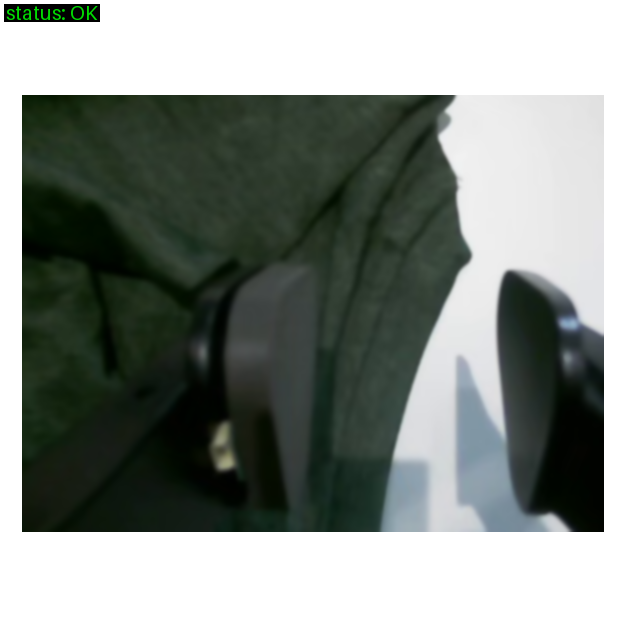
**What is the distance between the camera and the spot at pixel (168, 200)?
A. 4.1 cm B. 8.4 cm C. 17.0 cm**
C.

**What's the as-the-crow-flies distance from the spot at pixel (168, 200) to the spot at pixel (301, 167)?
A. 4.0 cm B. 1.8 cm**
A.

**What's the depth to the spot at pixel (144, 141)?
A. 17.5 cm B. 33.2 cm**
A.

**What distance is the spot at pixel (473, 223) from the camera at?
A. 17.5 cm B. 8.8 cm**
A.

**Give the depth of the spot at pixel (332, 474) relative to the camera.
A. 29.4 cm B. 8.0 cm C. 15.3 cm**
C.

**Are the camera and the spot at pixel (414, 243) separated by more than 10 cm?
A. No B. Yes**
B.

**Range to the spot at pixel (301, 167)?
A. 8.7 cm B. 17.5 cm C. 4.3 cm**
B.

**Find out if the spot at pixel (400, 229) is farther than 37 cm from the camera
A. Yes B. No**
B.

